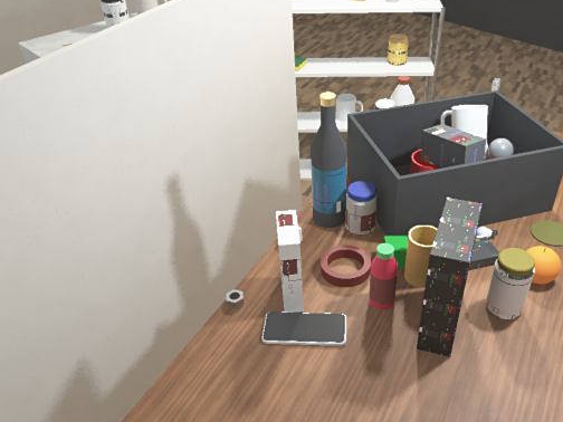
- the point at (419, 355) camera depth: 92 cm.
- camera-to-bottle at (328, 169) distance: 114 cm.
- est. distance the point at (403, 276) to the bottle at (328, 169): 27 cm.
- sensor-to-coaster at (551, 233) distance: 116 cm.
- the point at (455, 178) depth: 110 cm.
